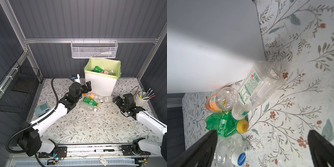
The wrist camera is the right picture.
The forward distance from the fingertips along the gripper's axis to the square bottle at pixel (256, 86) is 86 mm.
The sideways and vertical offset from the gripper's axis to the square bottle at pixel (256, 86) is 9 mm to the left and 3 mm up.
